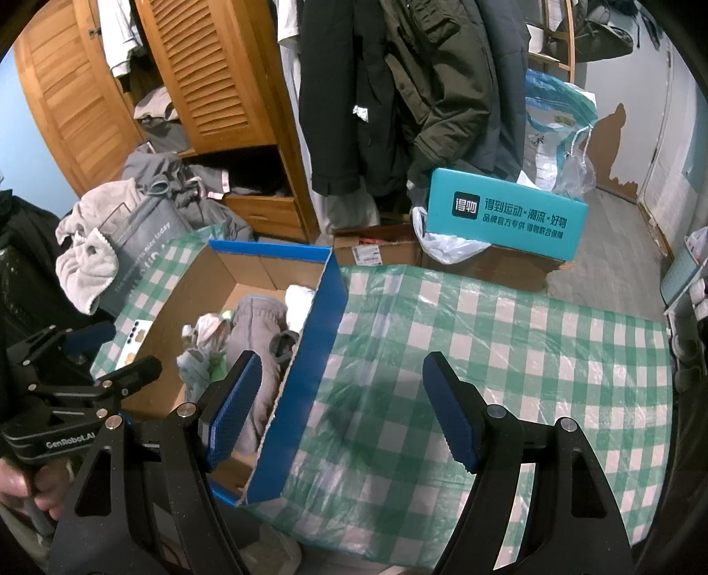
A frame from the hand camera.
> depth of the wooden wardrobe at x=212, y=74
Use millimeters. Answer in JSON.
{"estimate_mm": 529}
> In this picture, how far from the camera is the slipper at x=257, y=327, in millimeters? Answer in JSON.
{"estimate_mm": 333}
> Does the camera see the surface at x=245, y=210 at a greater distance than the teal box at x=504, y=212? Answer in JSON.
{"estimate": true}
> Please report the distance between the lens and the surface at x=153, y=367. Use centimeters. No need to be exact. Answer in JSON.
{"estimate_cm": 15}
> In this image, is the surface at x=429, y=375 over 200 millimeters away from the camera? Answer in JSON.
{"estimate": false}
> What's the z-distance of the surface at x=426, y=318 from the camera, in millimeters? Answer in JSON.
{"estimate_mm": 368}
